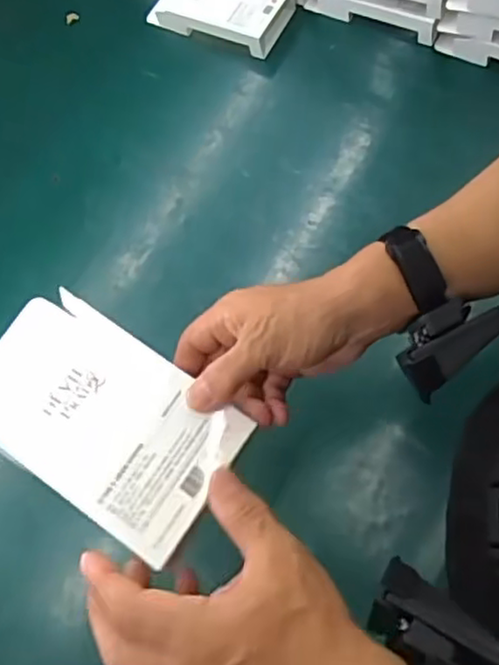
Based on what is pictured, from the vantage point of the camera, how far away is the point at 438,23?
0.731 m

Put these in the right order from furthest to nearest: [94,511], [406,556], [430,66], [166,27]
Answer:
[166,27]
[430,66]
[406,556]
[94,511]

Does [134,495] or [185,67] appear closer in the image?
[134,495]

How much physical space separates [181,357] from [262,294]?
0.251ft

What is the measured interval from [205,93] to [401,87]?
0.253 m

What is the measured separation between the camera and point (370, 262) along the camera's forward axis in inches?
17.00

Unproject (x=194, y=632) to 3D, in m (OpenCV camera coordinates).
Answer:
(-0.025, 0.145, 0.379)

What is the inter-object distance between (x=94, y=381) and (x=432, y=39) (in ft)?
1.971

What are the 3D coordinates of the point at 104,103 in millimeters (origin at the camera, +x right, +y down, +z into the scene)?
(-187, -295, 823)

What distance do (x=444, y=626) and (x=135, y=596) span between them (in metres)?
0.168

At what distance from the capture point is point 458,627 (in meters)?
0.397

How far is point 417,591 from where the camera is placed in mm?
413

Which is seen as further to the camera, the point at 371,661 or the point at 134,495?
the point at 134,495

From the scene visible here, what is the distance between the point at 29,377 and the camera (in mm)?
464

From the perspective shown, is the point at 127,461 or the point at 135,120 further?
the point at 135,120

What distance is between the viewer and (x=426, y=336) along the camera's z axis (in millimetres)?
427

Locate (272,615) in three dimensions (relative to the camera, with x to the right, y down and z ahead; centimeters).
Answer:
(1.4, 13.8, 37.5)

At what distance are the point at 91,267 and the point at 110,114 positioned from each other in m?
0.208

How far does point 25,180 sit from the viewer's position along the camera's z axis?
0.795 meters

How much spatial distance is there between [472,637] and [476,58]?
626 mm

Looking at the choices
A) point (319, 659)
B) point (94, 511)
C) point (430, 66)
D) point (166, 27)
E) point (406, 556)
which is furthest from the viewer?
point (166, 27)

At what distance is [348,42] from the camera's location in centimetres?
79.9

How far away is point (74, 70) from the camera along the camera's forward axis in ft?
2.788
